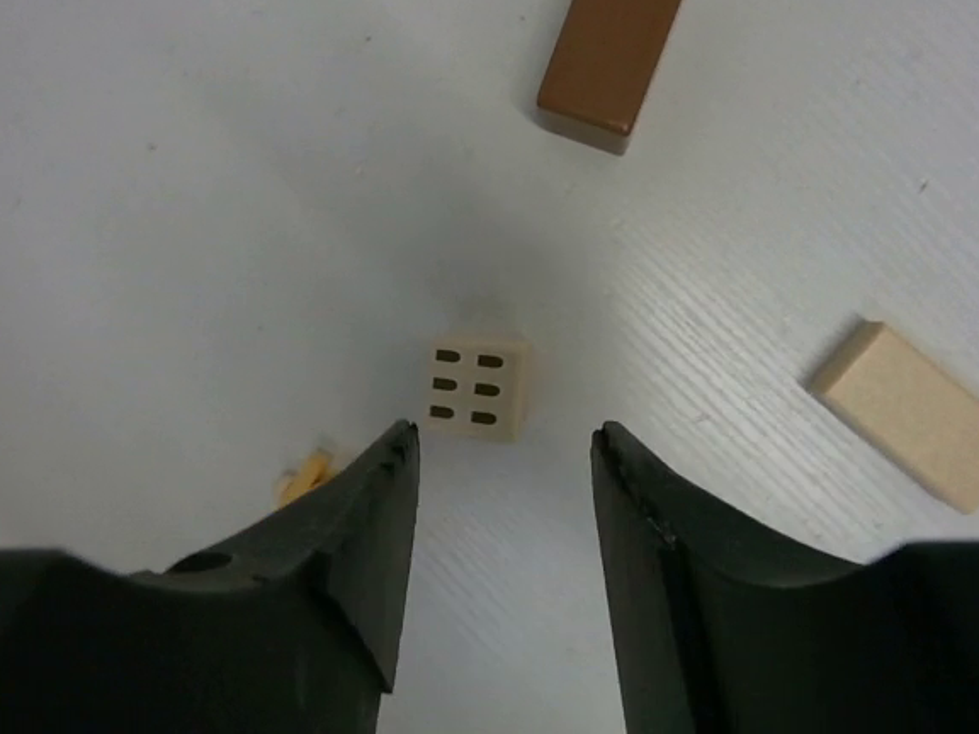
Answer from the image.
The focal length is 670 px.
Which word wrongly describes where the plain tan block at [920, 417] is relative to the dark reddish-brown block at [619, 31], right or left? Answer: Left.
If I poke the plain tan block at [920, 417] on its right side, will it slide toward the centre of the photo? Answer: Yes.
